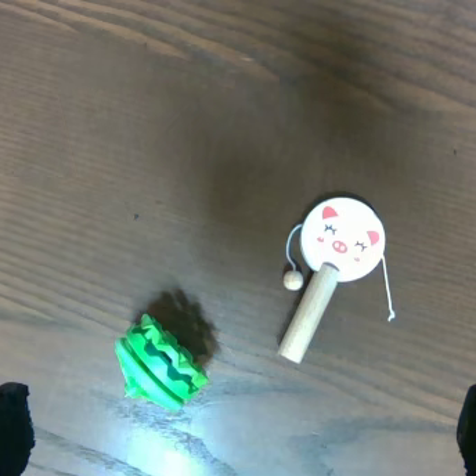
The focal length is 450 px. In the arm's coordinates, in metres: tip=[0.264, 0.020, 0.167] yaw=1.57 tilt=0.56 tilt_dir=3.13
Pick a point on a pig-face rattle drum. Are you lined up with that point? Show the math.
Pig-face rattle drum: pixel (341, 234)
Going straight down, the gripper lands at: (233, 335)
Error right in the image ≈ 0.063 m
Error up in the image ≈ 0.061 m
Image right, in the arm's axes = (cos(yaw), sin(yaw)) = (cos(1.57), sin(1.57)) = (0.001, 1.000)
Image up, in the arm's axes = (-sin(yaw), cos(yaw)) = (-1.000, 0.001)
Move = error right · image right + error up · image up = 0.063 · (0.001, 1.000) + 0.061 · (-1.000, 0.001) = (-0.061, 0.063) m
Target = tip + move = (0.264, 0.020) + (-0.061, 0.063) = (0.203, 0.083) m
Length of the move = √((-0.061)² + 0.063²) = 0.088 m
Lined up (within 0.02 m)? 0.088 ≥ 0.02, so no
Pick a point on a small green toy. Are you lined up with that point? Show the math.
Small green toy: pixel (166, 379)
Going straight down, the gripper lands at: (233, 335)
Error right in the image ≈ -0.034 m
Error up in the image ≈ -0.018 m
Image right, in the arm's axes = (cos(yaw), sin(yaw)) = (cos(1.57), sin(1.57)) = (0.001, 1.000)
Image up, in the arm's axes = (-sin(yaw), cos(yaw)) = (-1.000, 0.001)
Move = error right · image right + error up · image up = -0.034 · (0.001, 1.000) + (-0.018) · (-1.000, 0.001) = (0.018, -0.034) m
Target = tip + move = (0.264, 0.020) + (0.018, -0.034) = (0.282, -0.014) m
Length of the move = √(0.018² + (-0.034)²) = 0.038 m
Lined up (within 0.02 m)? 0.038 ≥ 0.02, so no
